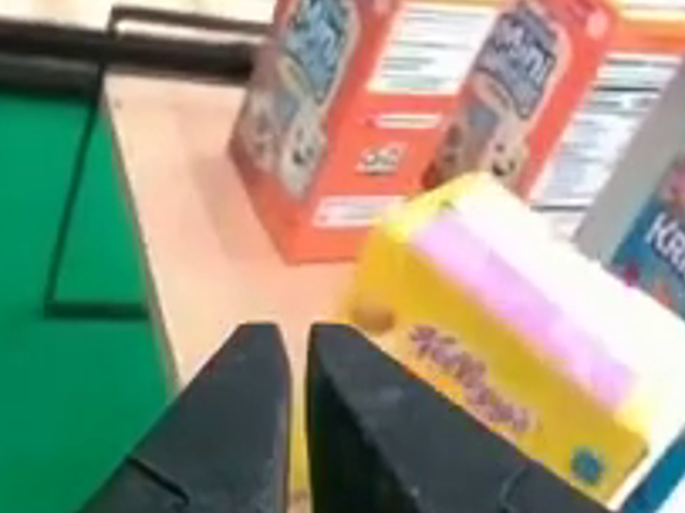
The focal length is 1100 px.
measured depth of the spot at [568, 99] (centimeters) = 41.0
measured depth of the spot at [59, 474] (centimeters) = 48.8
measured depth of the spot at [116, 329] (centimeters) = 56.7
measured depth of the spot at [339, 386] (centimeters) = 9.2
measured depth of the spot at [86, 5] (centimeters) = 80.9
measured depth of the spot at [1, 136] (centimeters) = 65.5
